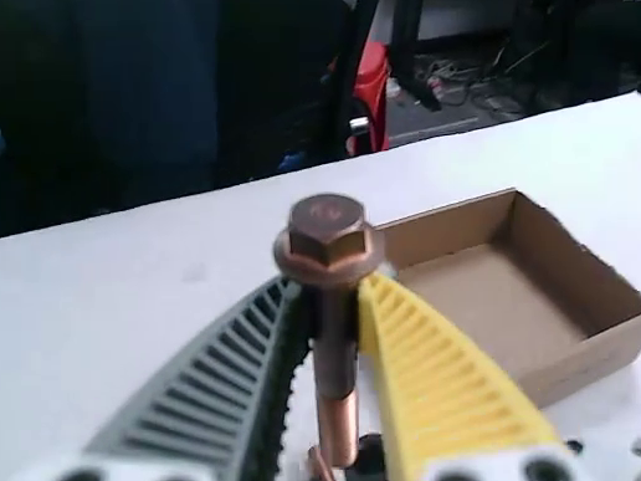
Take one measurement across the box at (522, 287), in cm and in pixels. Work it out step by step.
True span ≈ 17.0 cm
Opposite edges: (436, 210), (614, 371)
Apparent span = √((614 − 436)² + (371 − 210)²) = 240 px
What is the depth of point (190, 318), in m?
0.423
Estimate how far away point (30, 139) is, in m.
0.556
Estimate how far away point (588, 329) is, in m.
0.410
